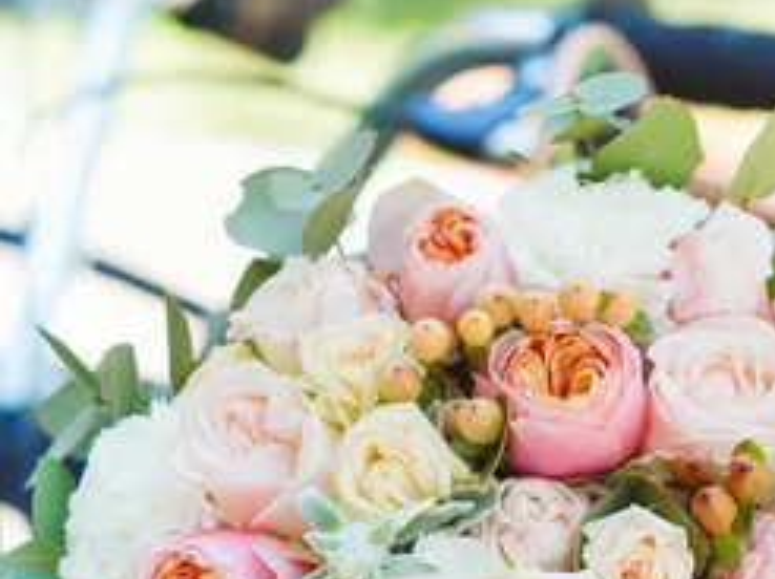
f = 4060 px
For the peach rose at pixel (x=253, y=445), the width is 5.3 centimetres.
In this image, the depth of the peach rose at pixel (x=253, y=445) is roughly 110.7 centimetres.
